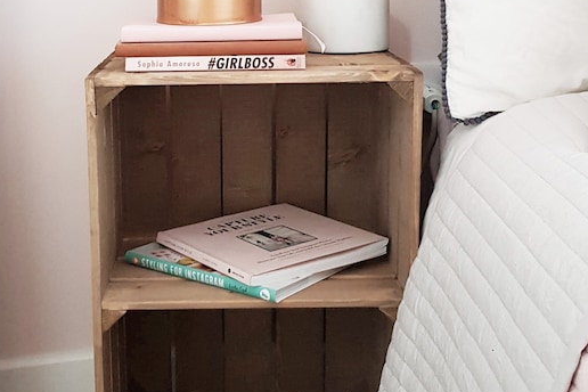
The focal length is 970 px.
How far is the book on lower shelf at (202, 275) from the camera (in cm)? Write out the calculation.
Edge pixels: (124, 255), (315, 284)
Physical size ≈ 26.6 cm
Apparent size = √((315 - 124)² + (284 - 255)²) = 193 px
Distance = focal length · physical size / apparent size = 970 · 26.6 / 193 = 133.7 cm
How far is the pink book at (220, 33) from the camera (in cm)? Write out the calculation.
Edge pixels: (121, 29), (302, 26)
Physical size ≈ 23.1 cm
Apparent size = √((302 - 121)² + (29 - 26)²) = 181 px
Distance = focal length · physical size / apparent size = 970 · 23.1 / 181 = 123.8 cm
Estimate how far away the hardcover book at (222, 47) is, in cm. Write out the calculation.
Edge pixels: (114, 50), (307, 46)
Physical size ≈ 24.3 cm
Apparent size = √((307 - 114)² + (50 - 46)²) = 193 px
Distance = focal length · physical size / apparent size = 970 · 24.3 / 193 = 122.1 cm
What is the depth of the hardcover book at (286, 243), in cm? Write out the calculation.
Edge pixels: (157, 235), (387, 240)
Physical size ≈ 33.0 cm
Apparent size = √((387 - 157)² + (240 - 235)²) = 230 px
Distance = focal length · physical size / apparent size = 970 · 33.0 / 230 = 139.2 cm
